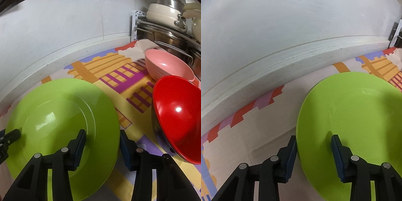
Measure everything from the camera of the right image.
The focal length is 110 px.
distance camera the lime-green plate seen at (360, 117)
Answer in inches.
Close to 5.5 in.
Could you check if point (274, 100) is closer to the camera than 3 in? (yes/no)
no
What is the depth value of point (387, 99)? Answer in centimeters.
About 15.2 cm.
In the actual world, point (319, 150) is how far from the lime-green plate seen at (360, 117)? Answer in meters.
They're about 0.077 m apart.
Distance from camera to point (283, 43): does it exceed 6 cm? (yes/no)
yes
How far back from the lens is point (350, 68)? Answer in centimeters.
Point (350, 68) sits about 19.8 cm away.
